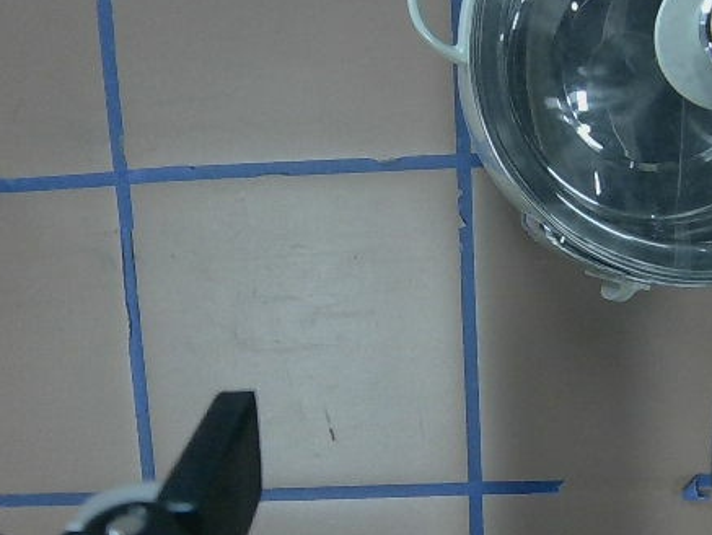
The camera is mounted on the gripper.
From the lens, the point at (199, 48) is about 52 cm away.
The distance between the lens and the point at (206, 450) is 12 cm.
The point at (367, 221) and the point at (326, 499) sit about 21 cm from each other.
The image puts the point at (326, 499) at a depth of 57 cm.
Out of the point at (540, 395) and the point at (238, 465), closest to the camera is the point at (238, 465).
